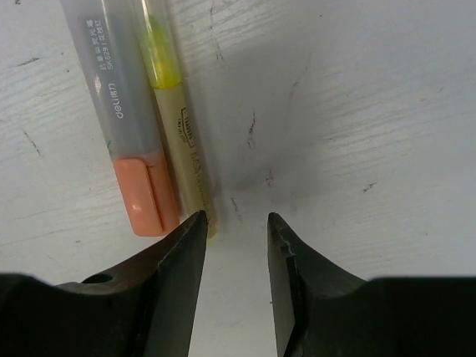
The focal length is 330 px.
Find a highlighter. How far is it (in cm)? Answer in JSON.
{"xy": [96, 7], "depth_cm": 11.7}
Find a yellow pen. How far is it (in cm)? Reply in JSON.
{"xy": [155, 39], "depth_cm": 12.2}
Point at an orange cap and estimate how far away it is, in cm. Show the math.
Location: (146, 188)
Edge pixels: (123, 202), (173, 188)
Apparent span = sqrt((173 - 123)^2 + (202 - 188)^2) = 52 px
Physical span ≈ 2.3 cm
Distance = focal length * physical span / apparent span = 330 * 2.3 / 52 = 14.6 cm
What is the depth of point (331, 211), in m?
0.161
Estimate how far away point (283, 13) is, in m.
0.119
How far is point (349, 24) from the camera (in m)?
0.119
